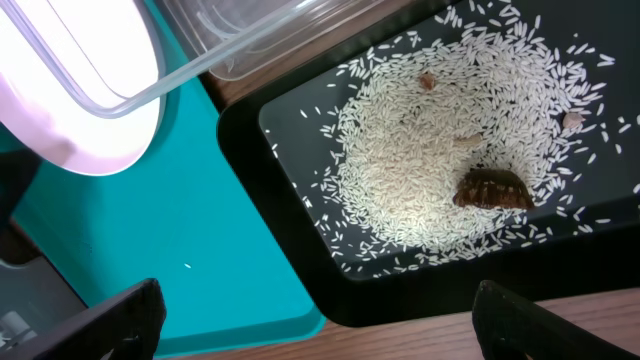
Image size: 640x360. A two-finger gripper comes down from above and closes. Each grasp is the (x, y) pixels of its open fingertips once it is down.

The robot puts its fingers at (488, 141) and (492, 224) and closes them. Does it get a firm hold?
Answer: Yes

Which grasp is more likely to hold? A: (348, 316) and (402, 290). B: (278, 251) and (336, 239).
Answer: B

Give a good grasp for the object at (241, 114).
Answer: [[275, 247], [321, 210]]

